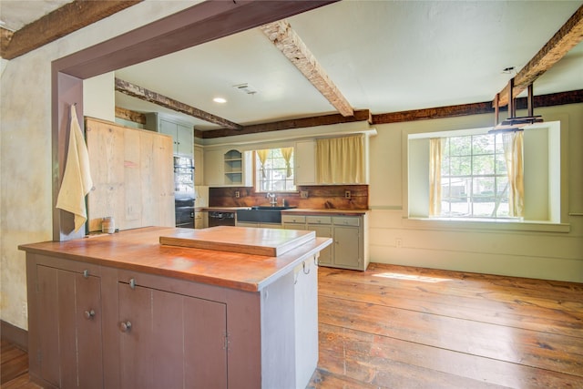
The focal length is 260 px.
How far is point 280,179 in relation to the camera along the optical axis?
5.13 metres

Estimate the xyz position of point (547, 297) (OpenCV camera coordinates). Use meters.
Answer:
(2.91, 1.17, 2.97)

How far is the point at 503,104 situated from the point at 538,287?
7.74 feet

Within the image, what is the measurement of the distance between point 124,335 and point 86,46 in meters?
1.82

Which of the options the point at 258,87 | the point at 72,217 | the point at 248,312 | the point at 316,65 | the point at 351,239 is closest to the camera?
the point at 248,312

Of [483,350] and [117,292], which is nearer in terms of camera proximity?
[117,292]

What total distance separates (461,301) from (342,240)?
1.61 metres

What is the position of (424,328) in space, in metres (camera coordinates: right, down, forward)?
(1.20, 1.21, 2.37)

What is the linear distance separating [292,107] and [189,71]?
1634mm

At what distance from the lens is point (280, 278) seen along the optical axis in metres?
1.17

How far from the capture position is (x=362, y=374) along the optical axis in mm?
1786

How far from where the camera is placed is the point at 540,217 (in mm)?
3830

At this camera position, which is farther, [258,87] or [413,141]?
[413,141]

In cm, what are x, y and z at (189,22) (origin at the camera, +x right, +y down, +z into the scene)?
(-51, -86, 131)

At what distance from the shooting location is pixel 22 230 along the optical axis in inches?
81.0

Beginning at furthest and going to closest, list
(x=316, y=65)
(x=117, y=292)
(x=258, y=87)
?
1. (x=258, y=87)
2. (x=316, y=65)
3. (x=117, y=292)

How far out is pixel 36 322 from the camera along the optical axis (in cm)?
165

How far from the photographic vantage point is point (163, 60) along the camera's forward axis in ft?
7.92

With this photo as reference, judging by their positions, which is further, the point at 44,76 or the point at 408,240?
the point at 408,240

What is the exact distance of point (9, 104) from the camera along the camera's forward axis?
213 cm

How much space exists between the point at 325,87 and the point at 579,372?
303 centimetres

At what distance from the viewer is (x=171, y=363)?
1.17 metres

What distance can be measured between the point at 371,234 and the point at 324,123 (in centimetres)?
203
